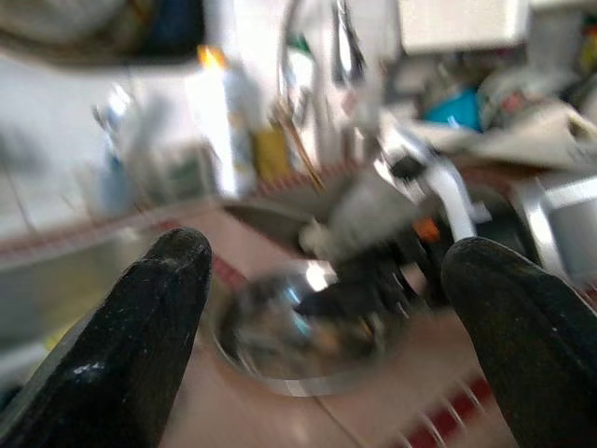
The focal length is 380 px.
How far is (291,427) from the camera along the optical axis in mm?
225

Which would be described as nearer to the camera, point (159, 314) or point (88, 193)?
point (159, 314)

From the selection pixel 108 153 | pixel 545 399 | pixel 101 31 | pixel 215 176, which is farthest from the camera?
pixel 215 176

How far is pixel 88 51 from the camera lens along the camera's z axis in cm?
49.2

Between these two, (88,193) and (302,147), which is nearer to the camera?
(88,193)

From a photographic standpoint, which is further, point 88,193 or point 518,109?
point 518,109

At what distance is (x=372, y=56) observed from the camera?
2.804ft

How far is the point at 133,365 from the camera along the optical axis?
58mm

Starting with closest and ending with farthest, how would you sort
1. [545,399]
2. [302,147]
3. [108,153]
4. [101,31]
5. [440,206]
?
[545,399], [440,206], [101,31], [108,153], [302,147]

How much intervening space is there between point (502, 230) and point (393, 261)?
0.07 m

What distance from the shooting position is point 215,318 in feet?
0.97

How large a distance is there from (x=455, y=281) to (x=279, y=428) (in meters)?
0.18

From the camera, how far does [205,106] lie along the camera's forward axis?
23.10 inches

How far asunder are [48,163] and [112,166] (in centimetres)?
9.9

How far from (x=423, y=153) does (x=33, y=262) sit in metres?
0.51

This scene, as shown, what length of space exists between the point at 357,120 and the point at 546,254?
2.172 feet

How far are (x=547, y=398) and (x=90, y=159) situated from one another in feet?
2.11

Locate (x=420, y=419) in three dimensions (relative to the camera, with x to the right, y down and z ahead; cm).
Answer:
(7.2, 12.0, 22.5)

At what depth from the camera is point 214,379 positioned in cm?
26.4

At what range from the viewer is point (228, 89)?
574 millimetres

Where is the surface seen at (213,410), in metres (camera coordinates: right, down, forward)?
(-0.056, 0.122, 0.240)

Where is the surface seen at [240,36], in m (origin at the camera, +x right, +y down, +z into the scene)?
(-0.107, -0.329, 0.665)

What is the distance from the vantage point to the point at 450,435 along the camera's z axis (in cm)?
22.2
